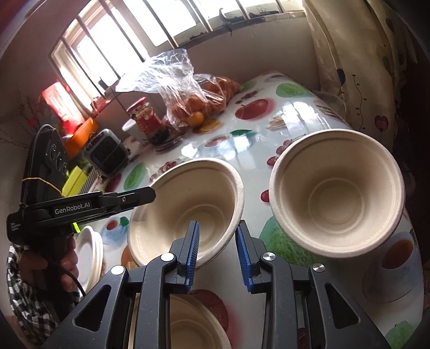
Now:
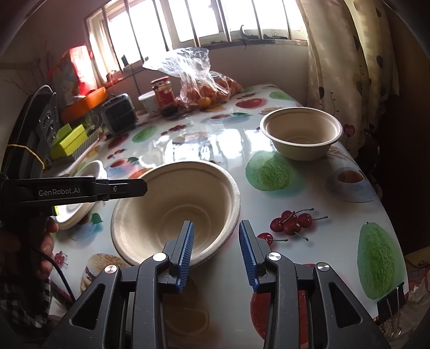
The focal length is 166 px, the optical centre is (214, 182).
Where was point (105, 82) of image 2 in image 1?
[91, 111]
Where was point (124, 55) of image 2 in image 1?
[100, 79]
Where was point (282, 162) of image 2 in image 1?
hidden
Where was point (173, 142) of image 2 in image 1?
hidden
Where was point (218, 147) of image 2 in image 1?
hidden
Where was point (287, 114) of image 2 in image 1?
[312, 145]
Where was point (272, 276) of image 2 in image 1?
on the gripper
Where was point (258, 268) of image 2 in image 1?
on the gripper
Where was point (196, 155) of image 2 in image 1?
hidden
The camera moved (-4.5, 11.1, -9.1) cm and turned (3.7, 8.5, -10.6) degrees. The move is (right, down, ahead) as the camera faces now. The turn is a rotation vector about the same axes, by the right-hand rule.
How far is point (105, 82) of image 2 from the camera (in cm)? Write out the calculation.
In image 1: (91, 111)
Lens distortion: too large to triangulate
Depth ≈ 65.3 cm
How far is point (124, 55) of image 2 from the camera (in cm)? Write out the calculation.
In image 1: (100, 79)
Lens distortion: too large to triangulate
Depth ≈ 57.2 cm
